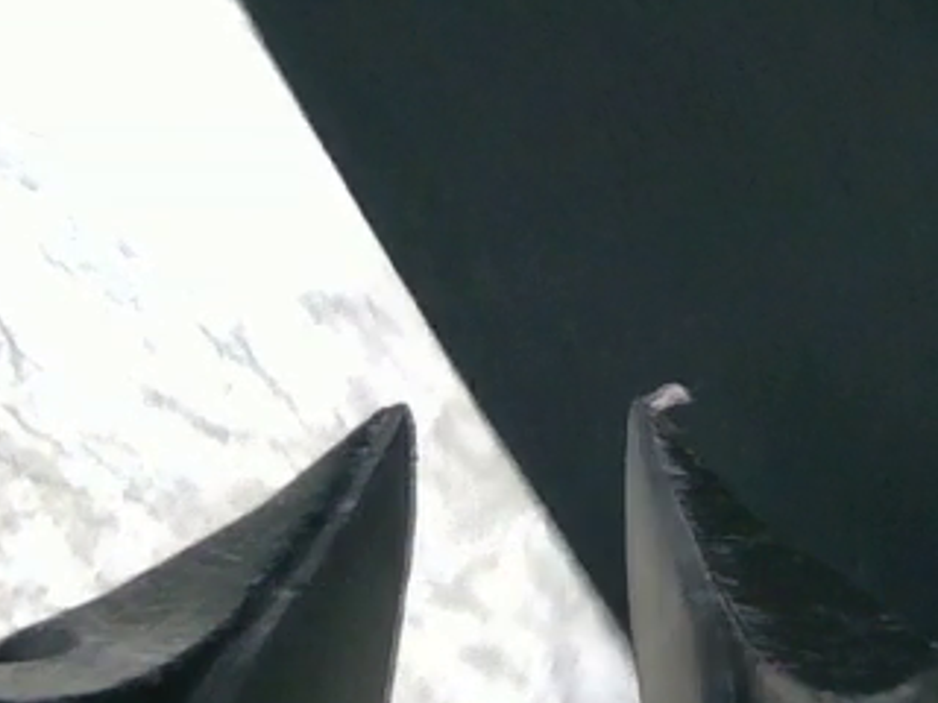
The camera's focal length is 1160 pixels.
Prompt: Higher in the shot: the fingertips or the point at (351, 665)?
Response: the fingertips

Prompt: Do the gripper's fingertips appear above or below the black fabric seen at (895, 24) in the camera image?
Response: below

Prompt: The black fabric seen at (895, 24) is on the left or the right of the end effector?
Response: right

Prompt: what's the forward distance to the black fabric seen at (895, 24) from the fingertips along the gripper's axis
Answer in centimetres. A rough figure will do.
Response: 11 centimetres

